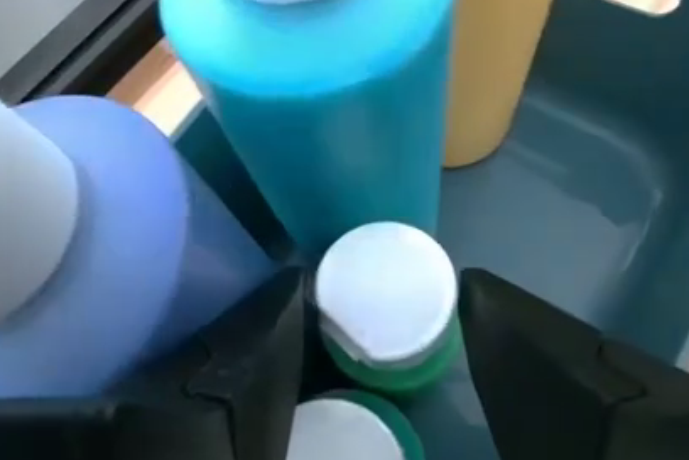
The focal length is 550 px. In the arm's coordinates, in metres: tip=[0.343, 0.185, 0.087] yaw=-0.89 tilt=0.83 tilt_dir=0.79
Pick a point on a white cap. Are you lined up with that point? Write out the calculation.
White cap: at (382, 293)
Spot straight below the gripper: (386, 296)
Error right in the picture ≈ -0.001 m
Error up in the picture ≈ -0.001 m
Picture right, in the arm's axes = (cos(yaw), sin(yaw)) = (cos(-0.89), sin(-0.89)) = (0.629, -0.777)
Picture up, in the arm's axes = (-sin(yaw), cos(yaw)) = (0.777, 0.629)
Move = error right × picture right + error up × picture up = -0.001 × (0.629, -0.777) + (-0.001) × (0.777, 0.629) = (-0.001, 0.000) m
Goal = tip + move = (0.343, 0.185) + (-0.001, 0.000) = (0.342, 0.185) m
Distance to move = √((-0.001)² + 0.000²) = 0.001 m
Lined up (within 0.02 m)? 0.001 < 0.02, so yes
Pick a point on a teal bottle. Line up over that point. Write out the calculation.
Teal bottle: at (314, 76)
Spot straight below the gripper: (386, 296)
Error right in the picture ≈ -0.007 m
Error up in the picture ≈ 0.018 m
Picture right, in the arm's axes = (cos(yaw), sin(yaw)) = (cos(-0.89), sin(-0.89)) = (0.629, -0.777)
Picture up, in the arm's axes = (-sin(yaw), cos(yaw)) = (0.777, 0.629)
Move = error right × picture right + error up × picture up = -0.007 × (0.629, -0.777) + 0.018 × (0.777, 0.629) = (0.010, 0.017) m
Goal = tip + move = (0.343, 0.185) + (0.010, 0.017) = (0.353, 0.202) m
Distance to move = √(0.010² + 0.017²) = 0.01972 m
Already lined up (within 0.02 m)? 0.01972 < 0.02, so yes
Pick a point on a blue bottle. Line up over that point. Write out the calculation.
Blue bottle: at (44, 256)
Spot straight below the gripper: (386, 296)
Error right in the picture ≈ -0.034 m
Error up in the picture ≈ -0.012 m (as if seen from straight overhead; perspective puts the point's pixel above the landing spot)
Picture right, in the arm's axes = (cos(yaw), sin(yaw)) = (cos(-0.89), sin(-0.89)) = (0.629, -0.777)
Picture up, in the arm's axes = (-sin(yaw), cos(yaw)) = (0.777, 0.629)
Move = error right × picture right + error up × picture up = -0.034 × (0.629, -0.777) + (-0.012) × (0.777, 0.629) = (-0.031, 0.019) m
Goal = tip + move = (0.343, 0.185) + (-0.031, 0.019) = (0.312, 0.204) m
Distance to move = √((-0.031)² + 0.019²) = 0.036 m
Already lined up (within 0.02 m)? 0.036 ≥ 0.02, so no
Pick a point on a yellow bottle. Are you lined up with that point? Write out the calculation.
Yellow bottle: at (500, 10)
Spot straight below the gripper: (386, 296)
Error right in the picture ≈ 0.032 m
Error up in the picture ≈ 0.071 m
Picture right, in the arm's axes = (cos(yaw), sin(yaw)) = (cos(-0.89), sin(-0.89)) = (0.629, -0.777)
Picture up, in the arm's axes = (-sin(yaw), cos(yaw)) = (0.777, 0.629)
Move = error right × picture right + error up × picture up = 0.032 × (0.629, -0.777) + 0.071 × (0.777, 0.629) = (0.075, 0.020) m
Goal = tip + move = (0.343, 0.185) + (0.075, 0.020) = (0.418, 0.205) m
Distance to move = √(0.075² + 0.020²) = 0.078 m
Lined up (within 0.02 m)? 0.078 ≥ 0.02, so no
